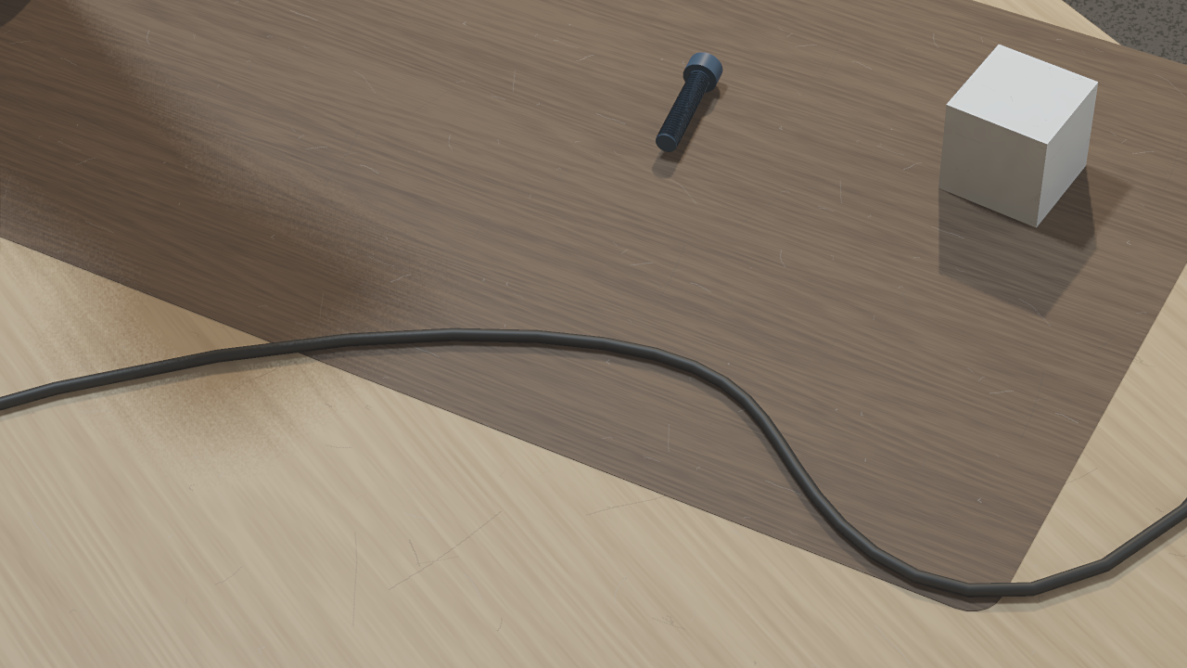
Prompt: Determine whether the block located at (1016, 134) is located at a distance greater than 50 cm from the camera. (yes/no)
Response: yes

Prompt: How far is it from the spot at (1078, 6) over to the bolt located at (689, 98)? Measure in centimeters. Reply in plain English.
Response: The Euclidean distance from the spot at (1078, 6) to the bolt located at (689, 98) measures 137.3 cm.

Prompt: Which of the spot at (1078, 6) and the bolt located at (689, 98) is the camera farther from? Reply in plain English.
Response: Of the spot at (1078, 6) and the bolt located at (689, 98), the one farther from the camera is the spot at (1078, 6).

